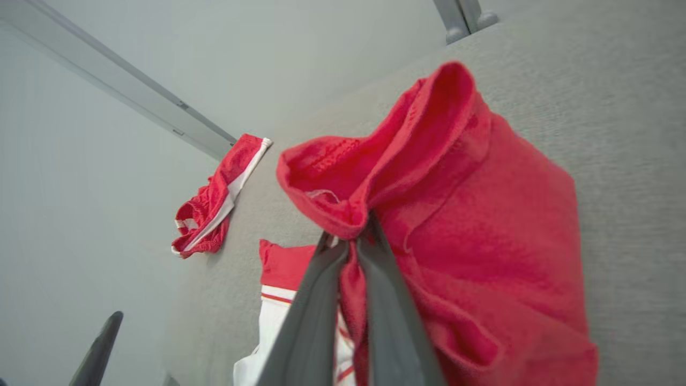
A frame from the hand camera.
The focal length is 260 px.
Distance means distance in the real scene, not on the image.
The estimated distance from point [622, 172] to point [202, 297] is 51.7 cm.
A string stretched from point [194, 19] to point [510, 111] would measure 85.9 cm.
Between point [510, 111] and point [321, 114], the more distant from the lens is point [321, 114].
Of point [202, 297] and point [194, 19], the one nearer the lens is point [202, 297].
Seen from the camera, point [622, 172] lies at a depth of 15.4 cm.
